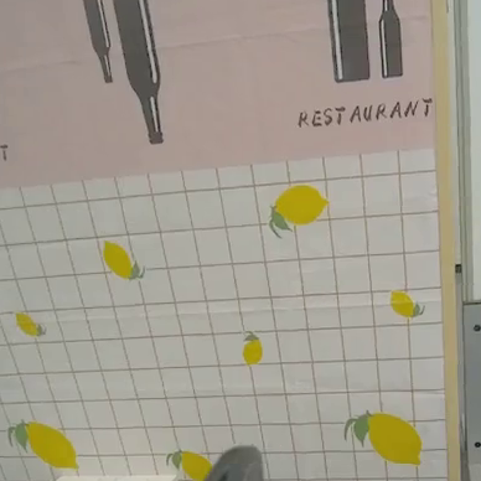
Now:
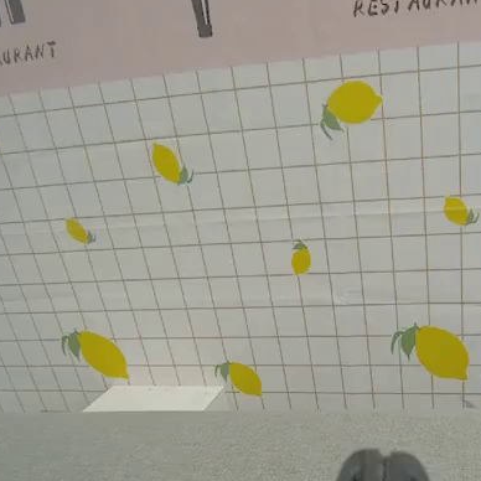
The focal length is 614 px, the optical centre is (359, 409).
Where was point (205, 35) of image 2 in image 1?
[155, 141]
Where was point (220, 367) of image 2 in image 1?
[172, 456]
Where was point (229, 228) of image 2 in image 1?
[181, 321]
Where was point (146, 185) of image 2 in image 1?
[98, 280]
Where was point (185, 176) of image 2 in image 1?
[136, 272]
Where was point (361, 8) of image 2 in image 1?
[305, 119]
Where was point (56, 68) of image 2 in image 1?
[8, 170]
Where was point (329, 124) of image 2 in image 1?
[277, 224]
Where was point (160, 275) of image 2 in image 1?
[111, 367]
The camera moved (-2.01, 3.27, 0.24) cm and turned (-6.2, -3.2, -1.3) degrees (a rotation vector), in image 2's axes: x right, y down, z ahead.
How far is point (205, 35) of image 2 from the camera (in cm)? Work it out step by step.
In image 1: (155, 141)
Lens distortion: too large to triangulate
Depth: about 79.3 cm
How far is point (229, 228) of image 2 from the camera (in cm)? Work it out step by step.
In image 1: (181, 321)
Lens distortion: small
Corrected for the turn = (181, 321) rotated by (6.2, 3.2, 1.3) degrees = (217, 250)
Shift in y = 250 - 228 = 22 px
Pixels from centre = 250 - 409 = -159 px
Depth = (focal length * move down - pixels from centre * move ahead) / shift = (614 * 3.27 - (-159) * 0.24) / 22 = (2007.78 - (-38.16)) / 22 = 2045.94 / 22 = 93.0 cm
